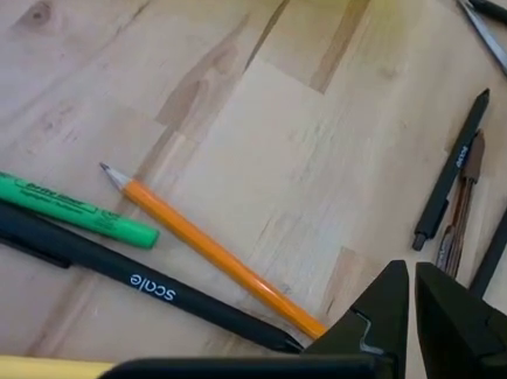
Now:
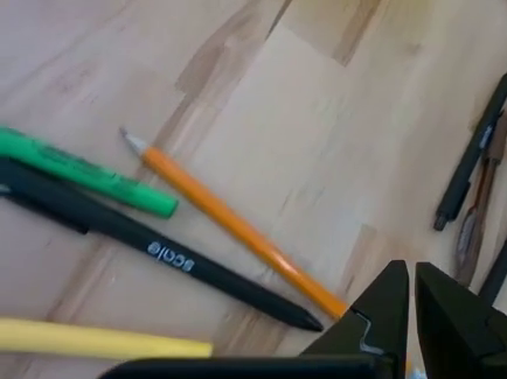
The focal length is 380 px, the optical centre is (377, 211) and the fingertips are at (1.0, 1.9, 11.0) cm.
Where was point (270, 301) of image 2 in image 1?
[251, 326]
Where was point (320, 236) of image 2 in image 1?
[300, 260]
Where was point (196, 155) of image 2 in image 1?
[176, 187]
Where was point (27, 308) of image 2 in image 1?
[8, 344]
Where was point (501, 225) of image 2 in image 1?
[480, 241]
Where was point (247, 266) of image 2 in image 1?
[227, 293]
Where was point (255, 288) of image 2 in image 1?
[235, 314]
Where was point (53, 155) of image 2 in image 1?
[35, 193]
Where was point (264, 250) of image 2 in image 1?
[244, 276]
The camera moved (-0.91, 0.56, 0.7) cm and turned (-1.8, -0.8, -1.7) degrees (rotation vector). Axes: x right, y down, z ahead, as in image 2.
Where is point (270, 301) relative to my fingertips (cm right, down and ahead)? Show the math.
Same point in image 1: (251, 326)
Lens distortion: small
Corrected for the turn = (251, 326) rotated by (1.8, 0.8, 1.7) degrees = (255, 309)
Disparity in x = 255 - 270 = -15 px
Pixels from centre = 255 - 377 = -122 px
Depth = (focal length × move right - pixels from centre × move ahead) / disparity = (380 × (-0.91) - (-122) × 0.7) / (-15) = (-345.8 - (-85.4)) / (-15) = -260.4 / (-15) = 17.4 cm
Right of the camera = (x - centre x) × depth / focal length = (270 - 377) × 17.4 / 380 = -4.9 cm
Down from the camera = (y - centre y) × depth / focal length = (301 - 211) × 17.4 / 380 = 4.1 cm
Offset = (right, down, depth) - fingertips = (-4.9, 4.1, 17.4) - (1.0, 1.9, 11.0) = (-5.9, 2.2, 6.4) cm
If I closed now, would that point be between the fingertips? no
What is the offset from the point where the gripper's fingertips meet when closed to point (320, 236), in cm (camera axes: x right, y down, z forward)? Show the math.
Same point in image 1: (300, 260)
Lens distortion: small
Corrected for the turn = (300, 260) rotated by (1.8, 0.8, 1.7) degrees = (305, 246)
Disparity in x = 305 - 320 = -15 px
Pixels from centre = 305 - 377 = -72 px
Depth = (focal length × move right - pixels from centre × move ahead) / disparity = (380 × (-0.91) - (-72) × 0.7) / (-15) = (-345.8 - (-50.4)) / (-15) = -295.4 / (-15) = 19.7 cm
Right of the camera = (x - centre x) × depth / focal length = (320 - 377) × 19.7 / 380 = -3.0 cm
Down from the camera = (y - centre y) × depth / focal length = (236 - 211) × 19.7 / 380 = 1.3 cm
Offset = (right, down, depth) - fingertips = (-3.0, 1.3, 19.7) - (1.0, 1.9, 11.0) = (-4.0, -0.6, 8.7) cm
If I closed now, would that point be between the fingertips? no
